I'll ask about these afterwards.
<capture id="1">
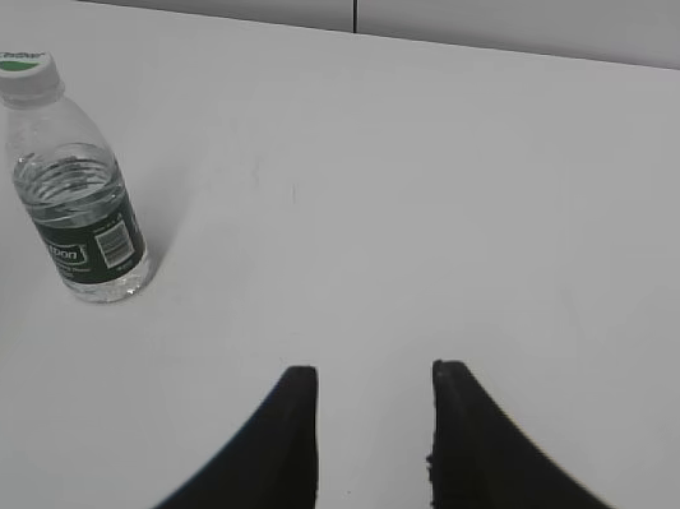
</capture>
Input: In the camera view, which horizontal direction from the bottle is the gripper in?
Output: right
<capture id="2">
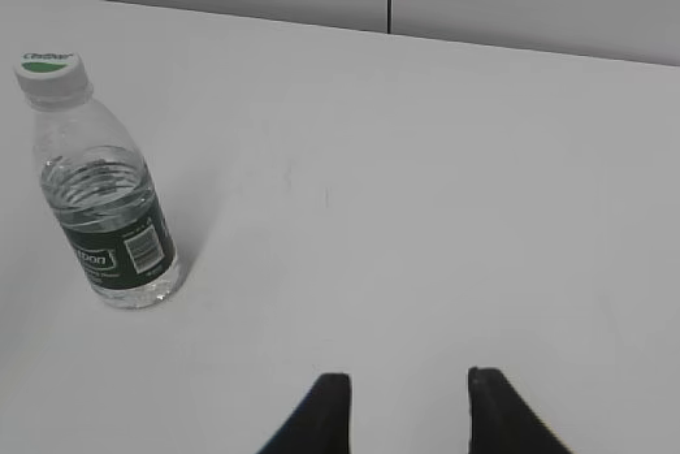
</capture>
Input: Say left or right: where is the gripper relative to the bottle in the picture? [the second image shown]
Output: right
